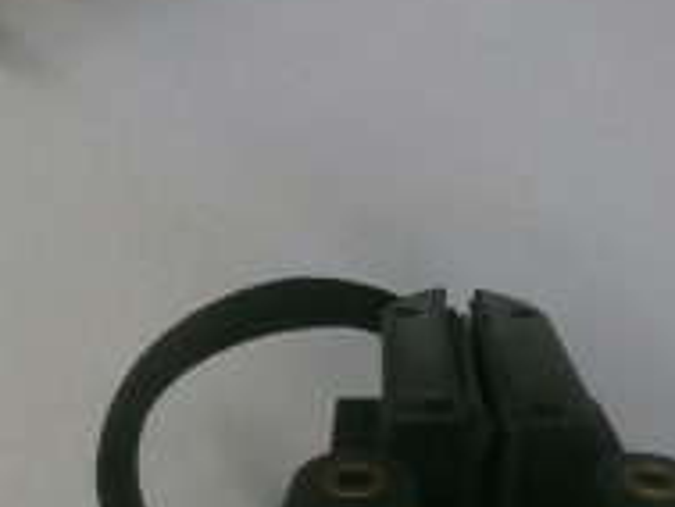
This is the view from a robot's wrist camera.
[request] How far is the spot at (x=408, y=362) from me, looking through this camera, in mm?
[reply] Its depth is about 84 millimeters.
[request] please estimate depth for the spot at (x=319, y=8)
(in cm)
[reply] That's 21.8 centimeters.
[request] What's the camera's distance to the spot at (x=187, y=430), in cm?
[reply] Roughly 15.5 centimeters from the viewpoint.
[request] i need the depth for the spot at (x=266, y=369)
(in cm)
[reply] It's about 16.1 centimeters away.
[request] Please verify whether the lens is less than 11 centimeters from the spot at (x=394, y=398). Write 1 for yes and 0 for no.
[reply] 1
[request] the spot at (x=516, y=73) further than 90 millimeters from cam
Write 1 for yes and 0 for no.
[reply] 1
